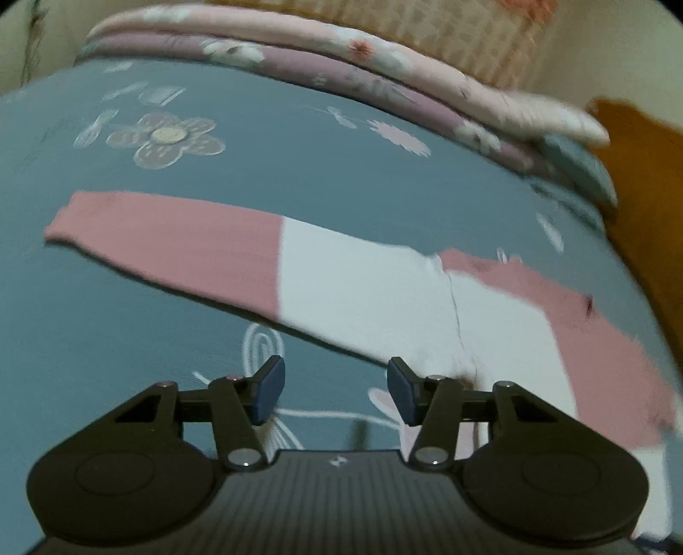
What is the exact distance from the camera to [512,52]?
1529 mm

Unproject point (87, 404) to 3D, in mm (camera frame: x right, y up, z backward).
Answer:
(-150, -70, -137)

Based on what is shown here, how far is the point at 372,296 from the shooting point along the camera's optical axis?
0.267 meters

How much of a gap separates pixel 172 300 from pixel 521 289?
1.289 feet

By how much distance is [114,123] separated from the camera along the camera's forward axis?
34.6cm

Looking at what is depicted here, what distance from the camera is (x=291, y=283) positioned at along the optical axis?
245 mm

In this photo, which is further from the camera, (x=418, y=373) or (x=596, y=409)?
(x=596, y=409)

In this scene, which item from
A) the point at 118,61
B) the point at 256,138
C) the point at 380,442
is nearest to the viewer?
the point at 380,442

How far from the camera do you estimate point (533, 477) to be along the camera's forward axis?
47 millimetres

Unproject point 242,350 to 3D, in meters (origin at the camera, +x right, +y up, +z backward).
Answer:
(-0.063, -0.041, -0.202)

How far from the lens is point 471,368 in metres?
0.242

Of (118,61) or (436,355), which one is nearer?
(436,355)

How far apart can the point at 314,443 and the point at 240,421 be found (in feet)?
0.386

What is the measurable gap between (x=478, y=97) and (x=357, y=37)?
0.388 meters

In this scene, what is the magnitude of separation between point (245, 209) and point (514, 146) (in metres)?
0.918

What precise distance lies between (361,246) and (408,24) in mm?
2196

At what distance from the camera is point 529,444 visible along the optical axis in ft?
0.187

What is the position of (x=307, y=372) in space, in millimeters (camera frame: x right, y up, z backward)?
(-20, -56, -208)

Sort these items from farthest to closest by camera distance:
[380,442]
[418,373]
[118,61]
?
[118,61] → [418,373] → [380,442]

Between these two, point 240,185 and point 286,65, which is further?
point 286,65

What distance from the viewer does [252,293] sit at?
0.225m

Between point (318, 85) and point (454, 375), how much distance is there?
826 mm

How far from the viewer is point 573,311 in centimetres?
38.7
